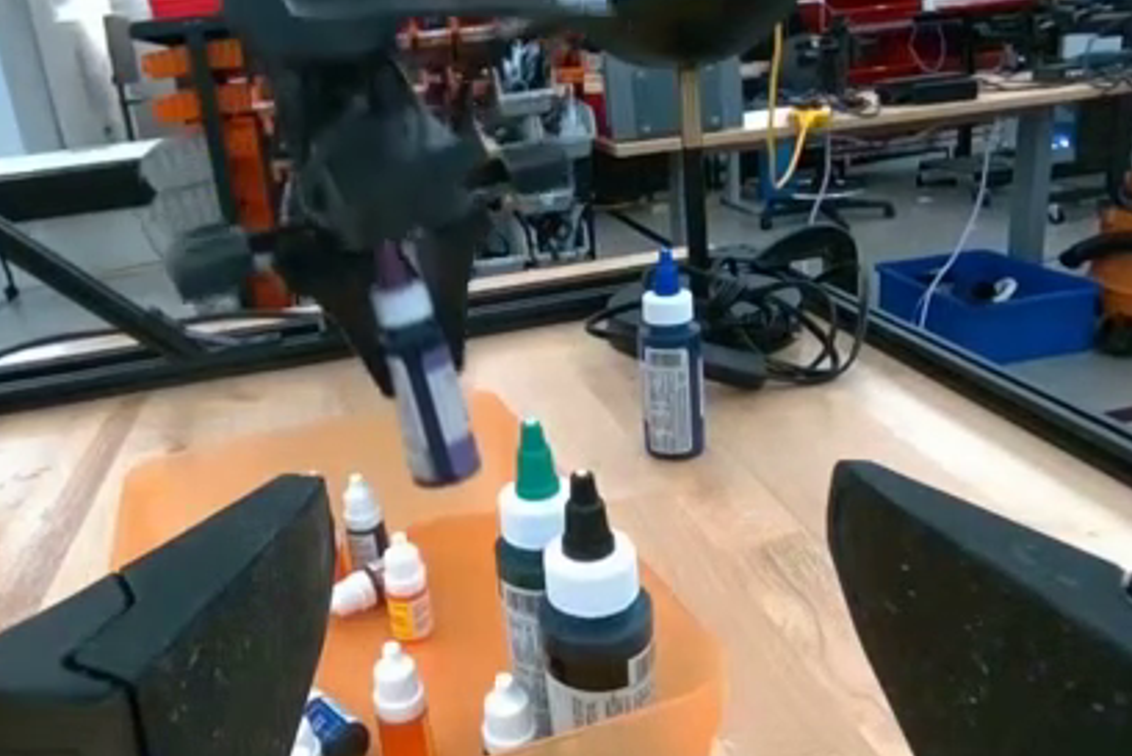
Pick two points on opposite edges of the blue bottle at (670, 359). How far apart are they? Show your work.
Real size: about 11.9 cm
Endpoints: (666, 247), (674, 458)
Size in pixels = sqrt((674 - 666)^2 + (458 - 247)^2) = 211 px
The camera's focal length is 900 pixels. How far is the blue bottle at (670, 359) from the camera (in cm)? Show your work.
Depth = focal length * real size / size in pixels = 900 * 11.9 / 211 = 50.8 cm
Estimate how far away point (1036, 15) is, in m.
2.806
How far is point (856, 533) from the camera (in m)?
0.099
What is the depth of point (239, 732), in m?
0.076
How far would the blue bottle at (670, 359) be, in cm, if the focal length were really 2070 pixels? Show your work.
Depth = focal length * real size / size in pixels = 2070 * 11.9 / 211 = 116.7 cm
